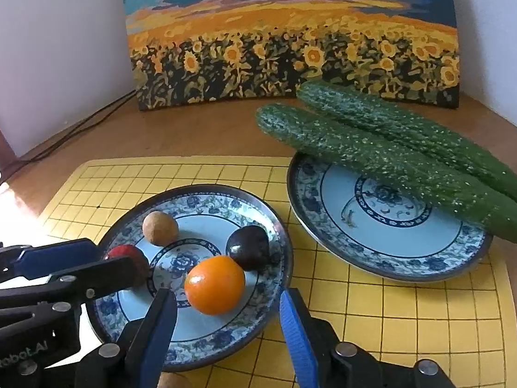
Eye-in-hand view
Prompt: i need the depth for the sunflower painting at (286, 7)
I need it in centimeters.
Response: roughly 29.1 cm

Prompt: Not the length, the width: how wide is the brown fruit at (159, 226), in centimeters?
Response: roughly 2.8 cm

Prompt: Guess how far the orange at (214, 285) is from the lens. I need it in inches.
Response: roughly 5.9 in

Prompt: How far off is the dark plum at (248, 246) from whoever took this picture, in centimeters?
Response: roughly 17.1 cm

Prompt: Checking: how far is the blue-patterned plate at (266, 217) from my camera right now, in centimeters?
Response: roughly 20.0 cm

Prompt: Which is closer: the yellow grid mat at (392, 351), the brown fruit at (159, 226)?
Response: the yellow grid mat

